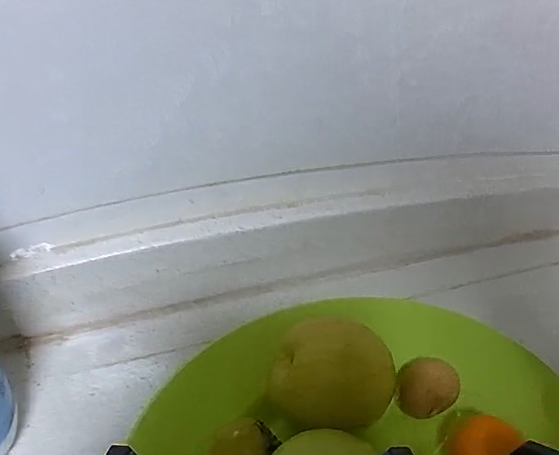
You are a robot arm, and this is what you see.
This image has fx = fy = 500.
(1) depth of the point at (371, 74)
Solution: 240 mm
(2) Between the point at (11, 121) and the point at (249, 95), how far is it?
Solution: 106 mm
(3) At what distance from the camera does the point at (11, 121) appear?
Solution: 190 mm
